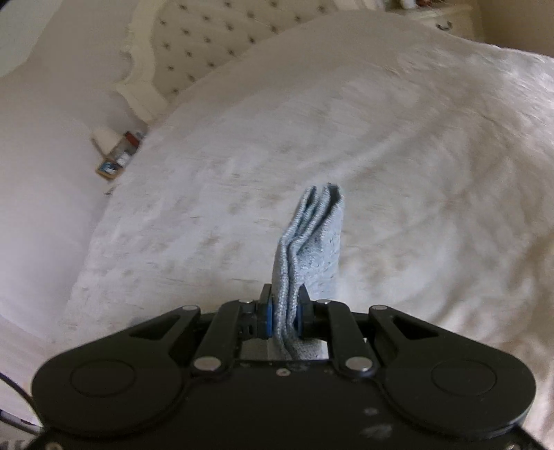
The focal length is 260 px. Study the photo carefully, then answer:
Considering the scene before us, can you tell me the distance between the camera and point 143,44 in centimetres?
142.9

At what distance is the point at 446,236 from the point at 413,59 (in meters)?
0.559

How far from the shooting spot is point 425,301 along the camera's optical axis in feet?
0.857

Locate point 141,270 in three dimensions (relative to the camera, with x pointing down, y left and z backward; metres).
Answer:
(0.096, 0.392, -0.636)

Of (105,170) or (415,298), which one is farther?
(105,170)

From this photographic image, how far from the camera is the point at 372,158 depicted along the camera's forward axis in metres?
0.419

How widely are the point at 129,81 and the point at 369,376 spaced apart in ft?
8.173

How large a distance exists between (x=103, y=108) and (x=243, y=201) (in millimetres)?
2311

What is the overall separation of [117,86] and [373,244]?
246.0 cm

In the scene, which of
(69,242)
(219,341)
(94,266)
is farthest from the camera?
(69,242)

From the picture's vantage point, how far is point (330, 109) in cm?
58.0

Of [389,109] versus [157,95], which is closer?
[389,109]

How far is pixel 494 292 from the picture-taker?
0.217 metres

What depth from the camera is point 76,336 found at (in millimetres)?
662

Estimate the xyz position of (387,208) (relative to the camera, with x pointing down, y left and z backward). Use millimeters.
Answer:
(-39, -150, -348)

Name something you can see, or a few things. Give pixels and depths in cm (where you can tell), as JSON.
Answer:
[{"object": "bedspread", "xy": [416, 138], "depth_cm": 37.4}, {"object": "tufted cream headboard", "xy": [208, 42], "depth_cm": 143.9}, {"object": "pants", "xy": [312, 242]}]

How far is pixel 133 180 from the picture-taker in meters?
1.149

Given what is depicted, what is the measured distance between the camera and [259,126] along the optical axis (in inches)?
28.24
